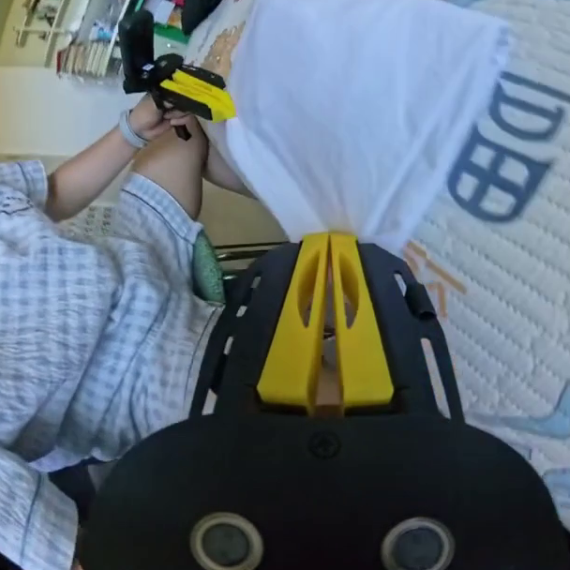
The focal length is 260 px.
Find which of the surface at (501, 54) and the surface at (181, 95) lies farther from the camera.
the surface at (181, 95)
Find which of the surface at (511, 281) and the surface at (352, 48) lies farther from the camera.
the surface at (352, 48)
Find which of the surface at (473, 382) and the surface at (187, 322) lies farther from the camera.
the surface at (187, 322)
